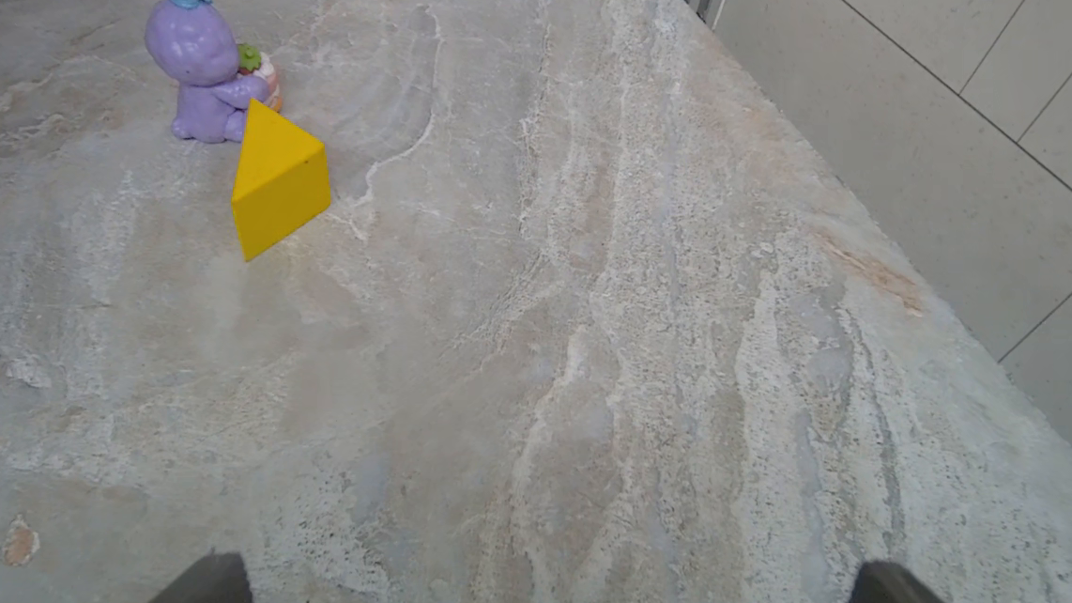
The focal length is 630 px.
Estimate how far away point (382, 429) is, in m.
0.201
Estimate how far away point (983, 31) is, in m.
0.301
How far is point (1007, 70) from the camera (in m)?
0.293
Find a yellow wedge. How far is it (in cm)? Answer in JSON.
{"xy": [277, 186], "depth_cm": 23.0}
